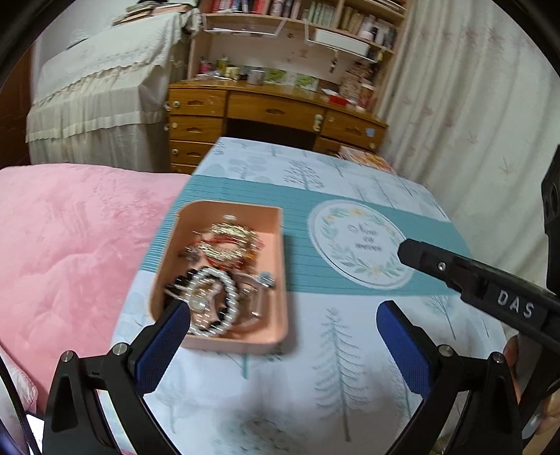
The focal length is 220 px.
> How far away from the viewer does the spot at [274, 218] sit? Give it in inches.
11.8 in
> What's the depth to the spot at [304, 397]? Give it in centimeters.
16.8 cm
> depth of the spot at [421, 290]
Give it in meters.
0.293 m
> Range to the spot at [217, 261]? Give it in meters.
0.242 m
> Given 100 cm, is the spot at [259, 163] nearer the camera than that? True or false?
true
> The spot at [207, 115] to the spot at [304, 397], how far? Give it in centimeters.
119.9 cm
